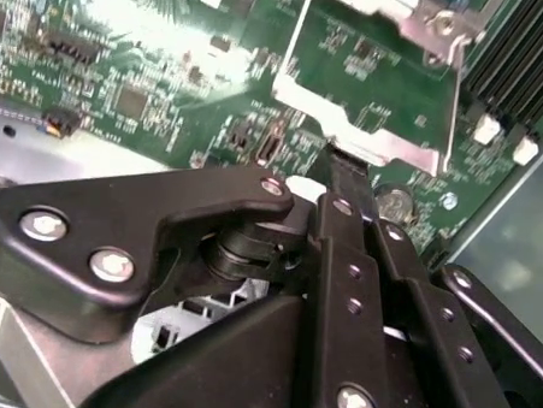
point (391, 36) depth (from camera) = 18.1 cm
range to point (175, 29) = 18.4 cm
point (89, 117) to point (175, 29) straight line = 5.5 cm
